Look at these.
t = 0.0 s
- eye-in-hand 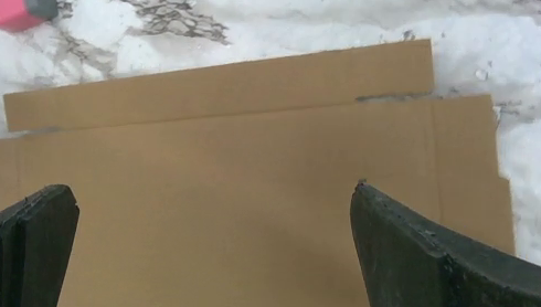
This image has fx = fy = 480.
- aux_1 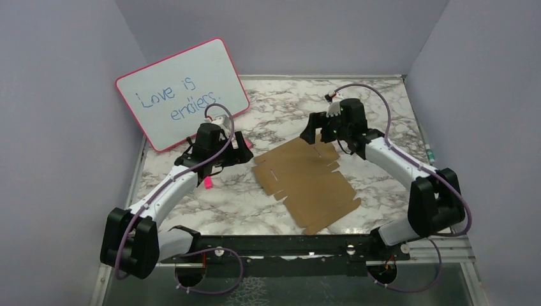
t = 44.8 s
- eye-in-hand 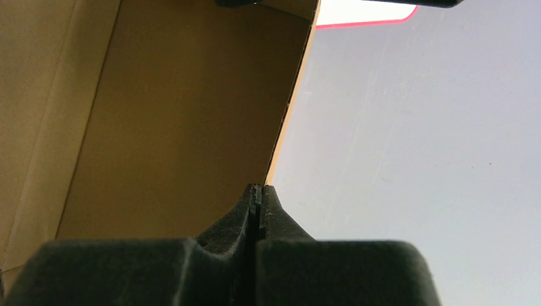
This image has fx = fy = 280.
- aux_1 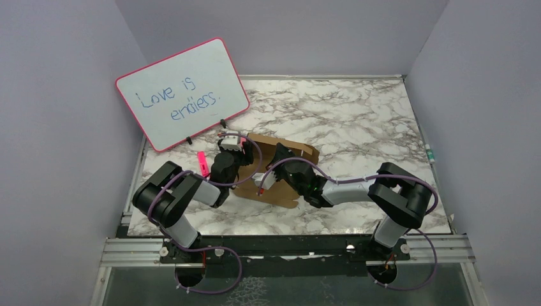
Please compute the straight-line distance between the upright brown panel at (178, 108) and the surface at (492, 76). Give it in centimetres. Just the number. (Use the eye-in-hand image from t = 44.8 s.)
56.8
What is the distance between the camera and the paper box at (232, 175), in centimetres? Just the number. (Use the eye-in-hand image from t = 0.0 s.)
28.5
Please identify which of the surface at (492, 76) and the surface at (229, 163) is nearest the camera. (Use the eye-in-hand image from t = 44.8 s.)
surface at (229, 163)
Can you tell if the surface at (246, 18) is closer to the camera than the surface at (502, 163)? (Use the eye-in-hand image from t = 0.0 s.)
no
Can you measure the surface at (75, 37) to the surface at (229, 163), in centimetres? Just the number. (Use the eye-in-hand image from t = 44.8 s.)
11.3
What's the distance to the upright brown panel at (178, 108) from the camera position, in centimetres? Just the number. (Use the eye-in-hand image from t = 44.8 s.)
17.6
